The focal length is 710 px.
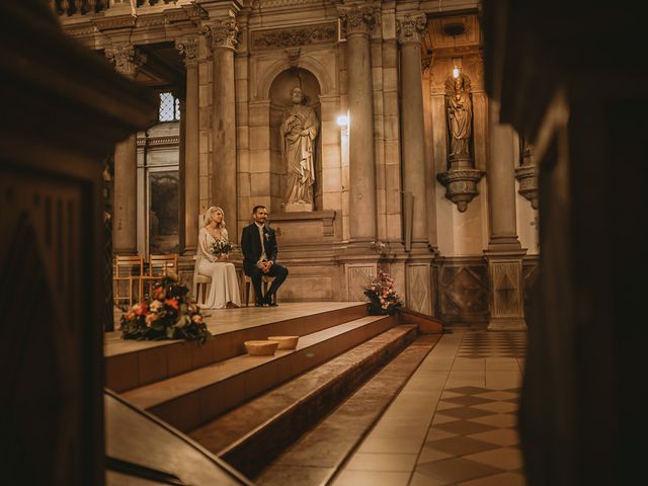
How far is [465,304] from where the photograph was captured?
631 inches

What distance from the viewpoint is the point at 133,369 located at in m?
4.47

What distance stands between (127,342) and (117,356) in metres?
0.99

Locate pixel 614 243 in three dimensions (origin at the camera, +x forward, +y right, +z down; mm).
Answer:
(1020, 414, 1)

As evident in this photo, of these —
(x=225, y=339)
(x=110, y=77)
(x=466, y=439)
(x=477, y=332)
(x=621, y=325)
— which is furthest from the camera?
(x=477, y=332)

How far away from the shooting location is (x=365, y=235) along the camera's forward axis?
45.1 ft

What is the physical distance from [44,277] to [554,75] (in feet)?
3.33

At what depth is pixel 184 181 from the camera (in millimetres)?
17125

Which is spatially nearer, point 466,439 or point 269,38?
point 466,439

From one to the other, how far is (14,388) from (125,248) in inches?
592

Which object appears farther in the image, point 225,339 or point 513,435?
point 225,339

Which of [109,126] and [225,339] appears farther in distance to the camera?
[225,339]

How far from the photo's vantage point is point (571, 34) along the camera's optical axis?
103 centimetres

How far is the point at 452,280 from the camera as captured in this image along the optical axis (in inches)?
638

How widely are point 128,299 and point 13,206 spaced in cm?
1360

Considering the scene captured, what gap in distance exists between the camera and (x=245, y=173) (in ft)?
49.0

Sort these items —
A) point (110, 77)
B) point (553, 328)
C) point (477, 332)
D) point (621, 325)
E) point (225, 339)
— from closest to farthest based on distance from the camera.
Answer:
1. point (621, 325)
2. point (553, 328)
3. point (110, 77)
4. point (225, 339)
5. point (477, 332)

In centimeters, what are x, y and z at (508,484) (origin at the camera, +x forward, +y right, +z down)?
(376, 97, 127)

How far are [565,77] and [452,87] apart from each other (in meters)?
16.1

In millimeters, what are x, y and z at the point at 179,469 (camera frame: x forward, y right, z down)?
(2520, -509, 799)

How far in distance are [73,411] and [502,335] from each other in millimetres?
12062

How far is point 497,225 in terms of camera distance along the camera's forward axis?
14.4m

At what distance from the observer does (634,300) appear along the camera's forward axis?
1.02 meters
